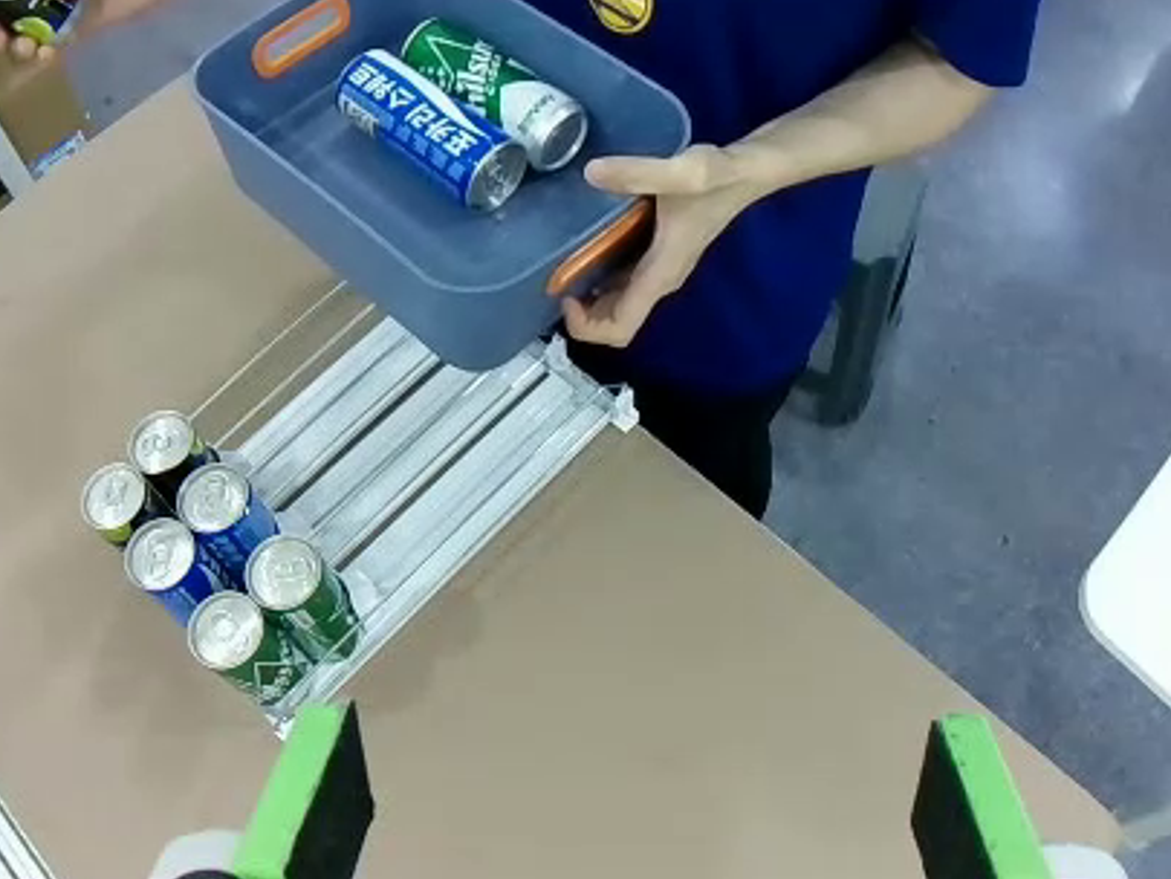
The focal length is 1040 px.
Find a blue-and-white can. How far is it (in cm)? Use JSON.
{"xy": [391, 102], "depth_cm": 61.9}
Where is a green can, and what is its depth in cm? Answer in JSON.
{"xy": [302, 594], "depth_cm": 64.1}
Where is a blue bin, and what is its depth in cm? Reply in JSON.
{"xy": [469, 253], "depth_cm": 63.6}
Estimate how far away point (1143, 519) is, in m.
0.822
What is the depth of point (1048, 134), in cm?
220.3
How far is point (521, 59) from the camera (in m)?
0.651
